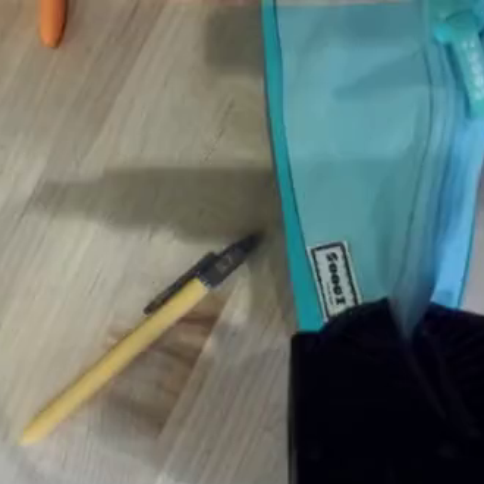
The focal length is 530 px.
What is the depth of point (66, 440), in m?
0.26
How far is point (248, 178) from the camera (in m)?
0.26
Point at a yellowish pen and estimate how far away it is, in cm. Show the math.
Location: (128, 352)
Edge pixels: (20, 437), (254, 232)
Size in pixels = √((254 − 20)² + (437 − 232)²) = 311 px
True size ≈ 14.8 cm
Depth = focal length × true size / size in pixels = 530 × 14.8 / 311 = 25.2 cm
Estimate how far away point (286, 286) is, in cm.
26.7
